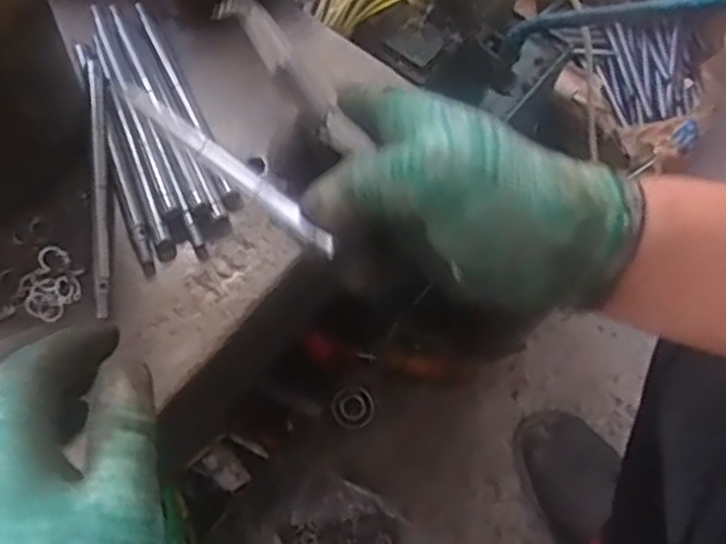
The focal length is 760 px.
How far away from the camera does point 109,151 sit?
1.483 feet

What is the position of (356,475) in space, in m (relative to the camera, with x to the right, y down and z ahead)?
(-0.008, 0.217, 0.818)

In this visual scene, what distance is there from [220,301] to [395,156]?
7.19 inches

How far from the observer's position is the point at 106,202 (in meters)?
0.440

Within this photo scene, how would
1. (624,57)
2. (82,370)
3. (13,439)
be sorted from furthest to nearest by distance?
1. (624,57)
2. (82,370)
3. (13,439)

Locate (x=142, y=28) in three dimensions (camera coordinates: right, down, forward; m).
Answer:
(-0.146, -0.161, 0.497)

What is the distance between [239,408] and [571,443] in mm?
352

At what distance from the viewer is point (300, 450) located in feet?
2.675

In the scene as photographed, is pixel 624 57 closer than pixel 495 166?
No

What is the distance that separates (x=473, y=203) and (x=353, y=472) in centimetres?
59.2

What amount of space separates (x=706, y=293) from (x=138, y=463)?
24.4 centimetres

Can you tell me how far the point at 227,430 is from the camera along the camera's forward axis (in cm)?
79.6

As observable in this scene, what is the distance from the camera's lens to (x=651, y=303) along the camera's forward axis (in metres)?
0.334

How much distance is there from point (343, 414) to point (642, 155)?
506 mm

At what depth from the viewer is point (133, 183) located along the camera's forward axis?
0.447 metres

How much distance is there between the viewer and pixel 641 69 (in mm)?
999

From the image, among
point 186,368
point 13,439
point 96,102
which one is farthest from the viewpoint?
point 96,102

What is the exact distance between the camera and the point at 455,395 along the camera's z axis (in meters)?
0.876

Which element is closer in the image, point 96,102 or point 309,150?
point 309,150

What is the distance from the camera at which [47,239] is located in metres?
0.442

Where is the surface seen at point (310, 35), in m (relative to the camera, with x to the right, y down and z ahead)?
(-0.036, -0.162, 0.519)

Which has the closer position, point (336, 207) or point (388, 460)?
point (336, 207)

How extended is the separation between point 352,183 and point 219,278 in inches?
6.82
